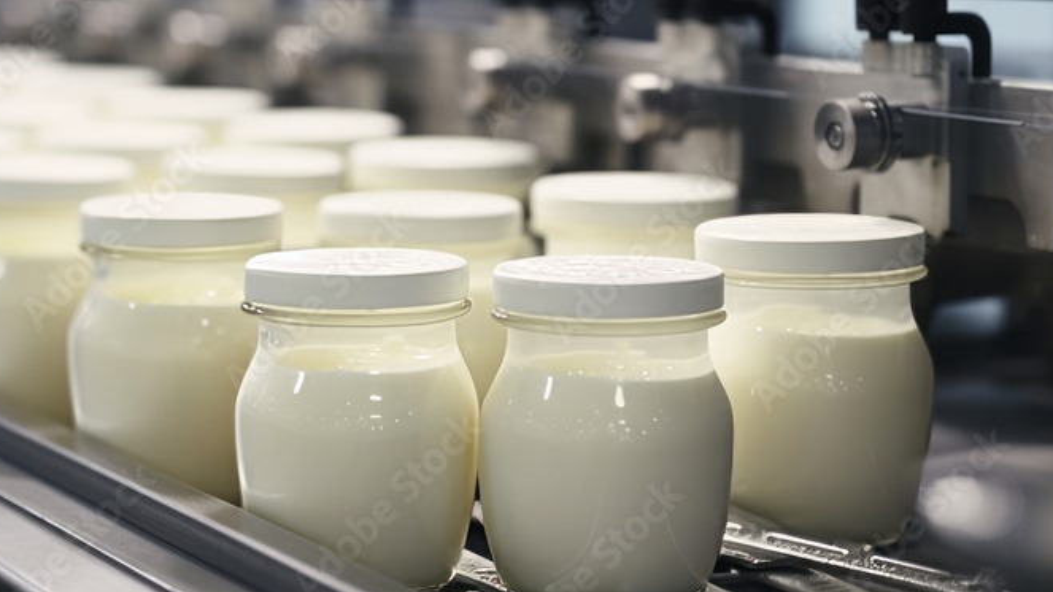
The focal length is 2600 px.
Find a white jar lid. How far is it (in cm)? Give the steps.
Position in the image: (607, 286)
Edge pixels: (493, 286), (723, 288)
Size in the image = √((723 − 493)² + (288 − 286)²) = 230 px
Physical size ≈ 6.2 cm
Distance from the camera = focal length × physical size / size in the image = 2600 × 6.2 / 230 = 70.1 cm
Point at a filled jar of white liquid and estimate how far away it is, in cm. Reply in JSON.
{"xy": [605, 432], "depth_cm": 69.8}
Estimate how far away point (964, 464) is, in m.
0.872
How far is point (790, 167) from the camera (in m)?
0.905
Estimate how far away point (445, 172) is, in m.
0.950
